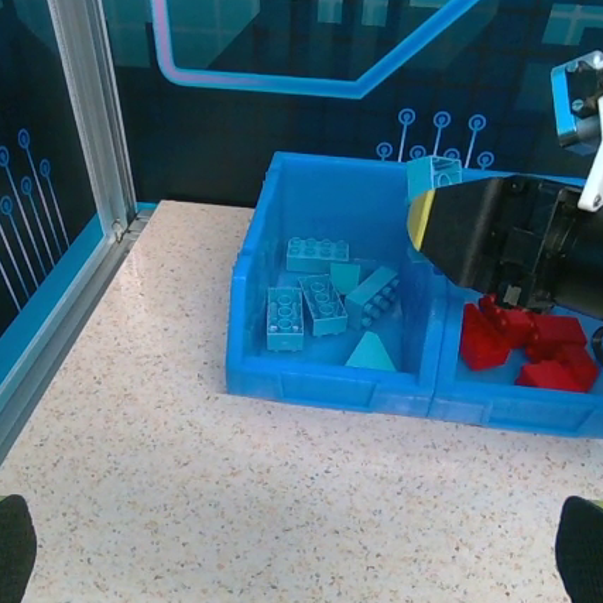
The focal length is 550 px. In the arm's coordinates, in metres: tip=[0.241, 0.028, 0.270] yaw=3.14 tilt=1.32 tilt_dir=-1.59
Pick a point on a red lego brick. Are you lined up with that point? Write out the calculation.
Red lego brick: at (550, 374)
Spot straight below the gripper: below the image
Gap right in the image ≈ 0.212 m
Gap up in the image ≈ 0.254 m
Image right, in the arm's axes = (cos(yaw), sin(yaw)) = (cos(3.14), sin(3.14)) = (-1.000, 0.002)
Image up, in the arm's axes = (-sin(yaw), cos(yaw)) = (-0.002, -1.000)
Move = gap right × image right + gap up × image up = 0.212 × (-1.000, 0.002) + 0.254 × (-0.002, -1.000) = (-0.213, -0.254) m
Target = tip + move = (0.241, 0.028) + (-0.213, -0.254) = (0.028, -0.226) m
Distance to move = √((-0.213)² + (-0.254)²) = 0.331 m
Lined up (within 0.02 m)? 0.331 ≥ 0.02, so no
